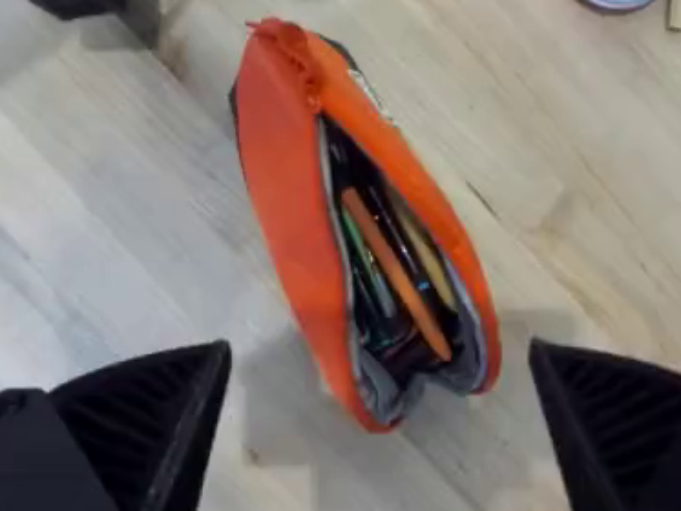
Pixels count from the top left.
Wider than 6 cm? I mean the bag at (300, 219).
Yes.
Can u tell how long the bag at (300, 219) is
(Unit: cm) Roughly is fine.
It measures roughly 21 cm.
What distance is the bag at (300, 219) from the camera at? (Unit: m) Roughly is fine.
Maybe 0.33 m.
